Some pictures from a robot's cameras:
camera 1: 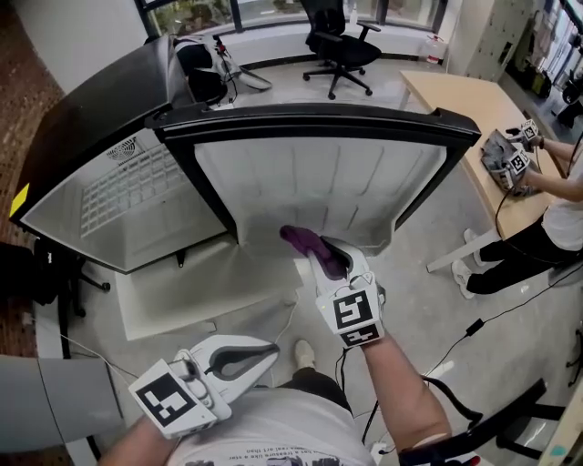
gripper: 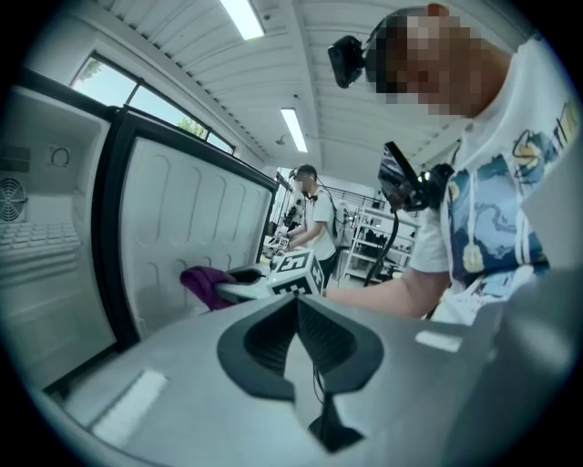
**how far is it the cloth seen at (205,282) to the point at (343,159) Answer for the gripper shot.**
~3.6 metres

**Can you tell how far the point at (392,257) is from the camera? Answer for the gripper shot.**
~3.5 metres

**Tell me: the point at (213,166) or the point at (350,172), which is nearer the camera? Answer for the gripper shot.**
the point at (213,166)

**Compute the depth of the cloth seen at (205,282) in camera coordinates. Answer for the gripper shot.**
~0.2 metres

